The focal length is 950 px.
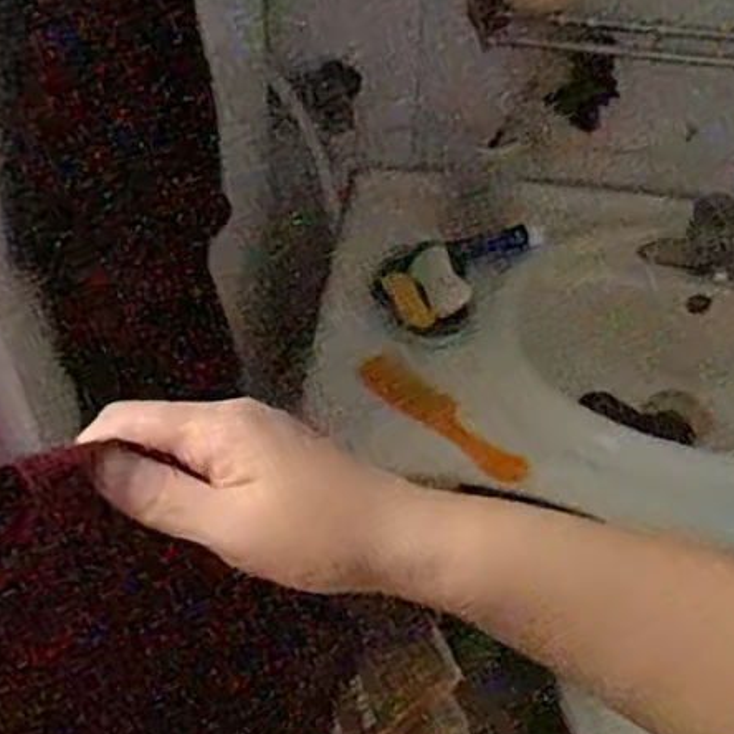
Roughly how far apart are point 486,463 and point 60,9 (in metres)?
0.516

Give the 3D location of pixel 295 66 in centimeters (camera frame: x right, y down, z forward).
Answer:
(-7.5, -32.3, 105.2)

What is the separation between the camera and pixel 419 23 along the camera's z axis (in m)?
0.999

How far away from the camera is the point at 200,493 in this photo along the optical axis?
0.319 metres

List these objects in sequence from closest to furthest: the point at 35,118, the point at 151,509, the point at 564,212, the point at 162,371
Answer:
the point at 151,509
the point at 35,118
the point at 162,371
the point at 564,212

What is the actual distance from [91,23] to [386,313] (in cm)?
48.7

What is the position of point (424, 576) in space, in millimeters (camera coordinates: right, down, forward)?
(21, 75, 335)

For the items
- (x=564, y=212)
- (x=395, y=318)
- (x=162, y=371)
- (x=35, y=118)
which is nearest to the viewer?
(x=35, y=118)

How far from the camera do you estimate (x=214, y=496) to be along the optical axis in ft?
1.047

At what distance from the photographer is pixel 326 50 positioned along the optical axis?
1039 mm

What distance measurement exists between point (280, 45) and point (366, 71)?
0.095 meters

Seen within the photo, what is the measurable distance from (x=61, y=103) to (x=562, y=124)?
0.626 meters

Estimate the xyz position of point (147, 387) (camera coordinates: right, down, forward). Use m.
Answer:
(-0.127, 0.013, 0.569)

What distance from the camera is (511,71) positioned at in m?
0.979

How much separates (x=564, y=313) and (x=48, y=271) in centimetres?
70.8

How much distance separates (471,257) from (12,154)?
0.695m

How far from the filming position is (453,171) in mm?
1060

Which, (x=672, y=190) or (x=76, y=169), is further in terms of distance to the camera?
(x=672, y=190)

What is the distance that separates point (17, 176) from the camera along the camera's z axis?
0.480 metres

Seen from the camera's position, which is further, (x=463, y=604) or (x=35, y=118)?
(x=35, y=118)

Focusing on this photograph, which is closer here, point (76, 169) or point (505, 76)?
point (76, 169)

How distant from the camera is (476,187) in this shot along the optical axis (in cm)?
105.9

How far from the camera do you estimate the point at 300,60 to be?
3.430 feet
